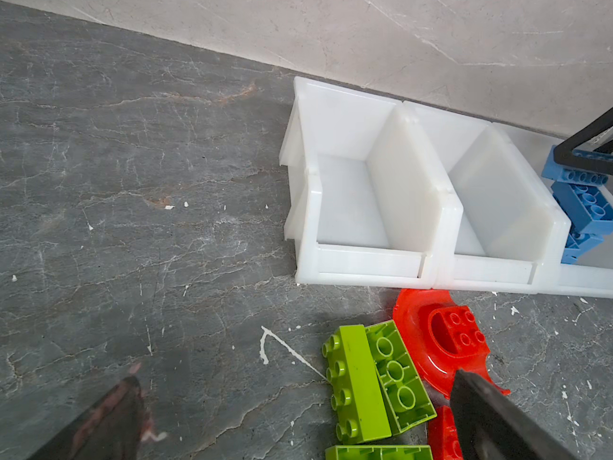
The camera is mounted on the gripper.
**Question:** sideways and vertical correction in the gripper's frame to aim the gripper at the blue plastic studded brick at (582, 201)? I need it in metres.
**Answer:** Go 0.285 m right and 0.041 m down.

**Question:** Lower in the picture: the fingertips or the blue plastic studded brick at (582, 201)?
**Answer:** The fingertips are lower in the picture.

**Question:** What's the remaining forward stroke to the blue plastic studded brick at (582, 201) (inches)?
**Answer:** Still 9.0 in.

